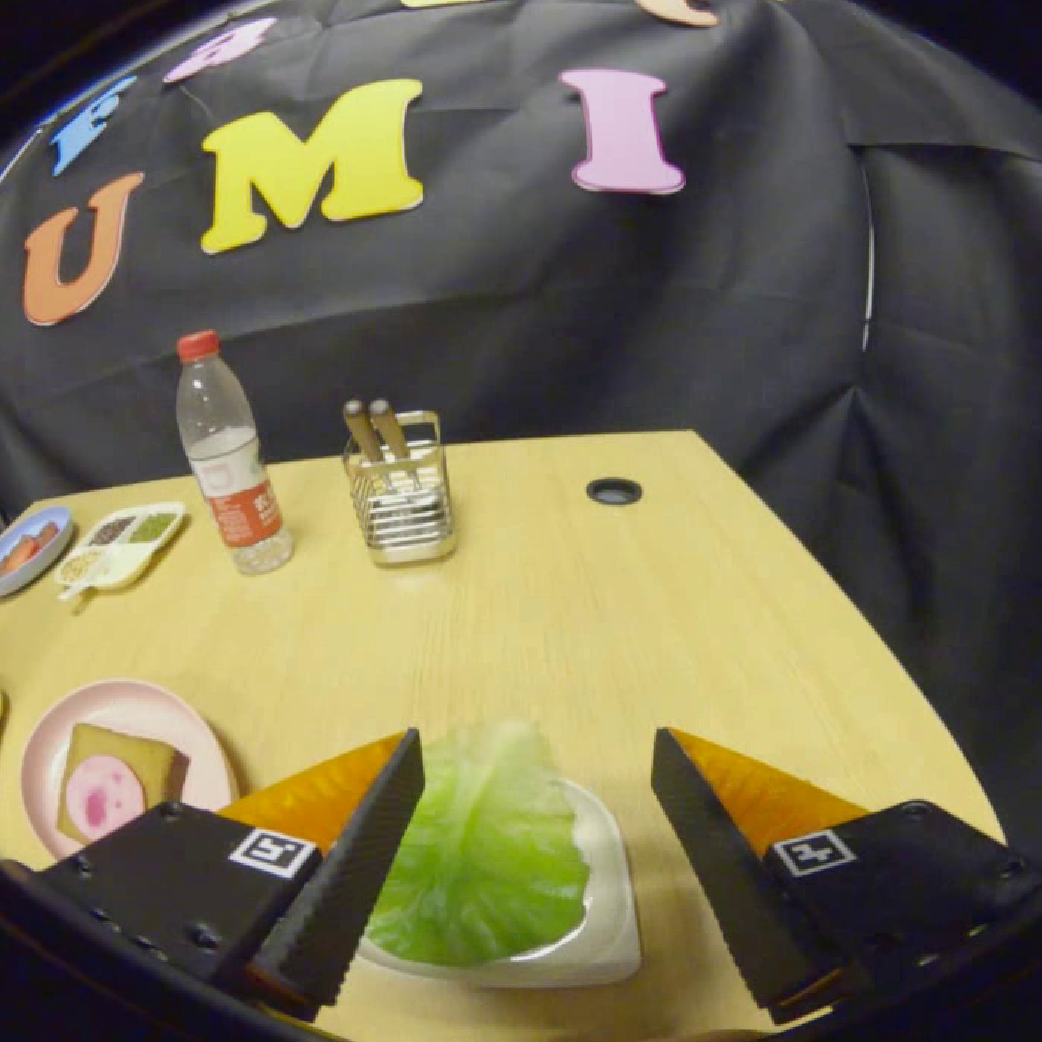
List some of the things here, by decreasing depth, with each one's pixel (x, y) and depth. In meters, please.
- metal wire basket: [403, 510], 0.368 m
- plastic bottle: [218, 431], 0.293 m

